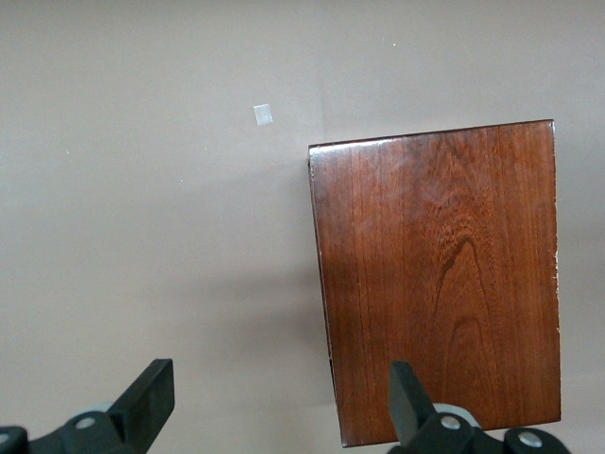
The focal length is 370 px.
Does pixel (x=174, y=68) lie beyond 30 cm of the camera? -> Yep
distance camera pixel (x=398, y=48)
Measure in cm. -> Approx. 56.4 cm
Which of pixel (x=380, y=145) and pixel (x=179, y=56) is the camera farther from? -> Pixel (x=179, y=56)
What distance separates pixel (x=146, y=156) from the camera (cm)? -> Approx. 57.8 cm
